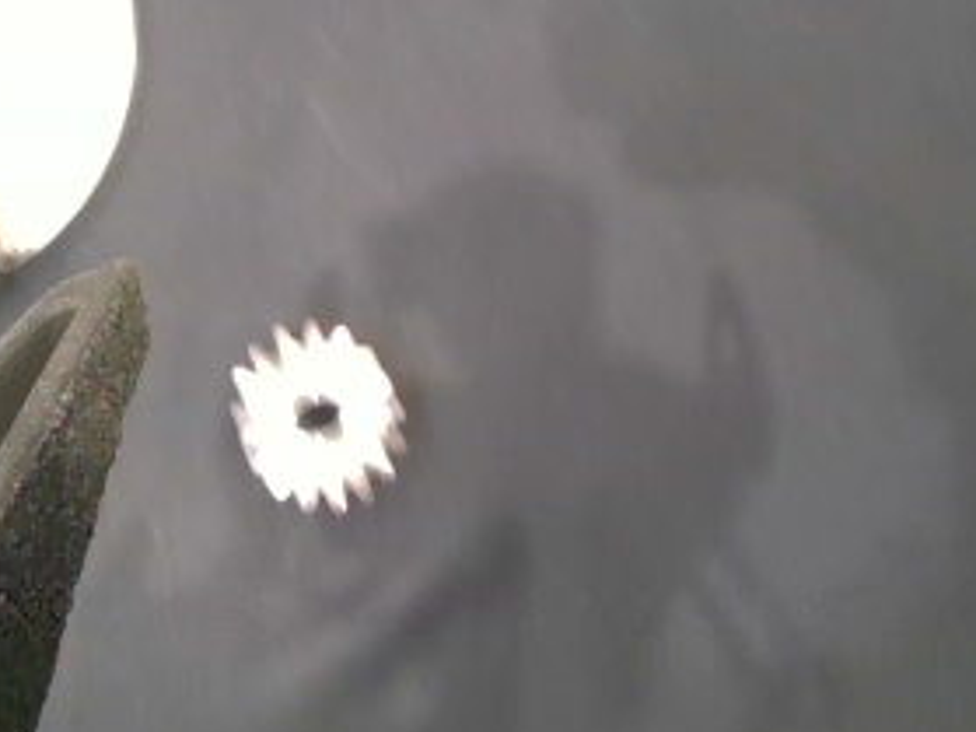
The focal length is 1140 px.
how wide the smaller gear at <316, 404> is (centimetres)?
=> 4.1 centimetres.
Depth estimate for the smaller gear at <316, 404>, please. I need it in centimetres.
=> 29.3 centimetres.
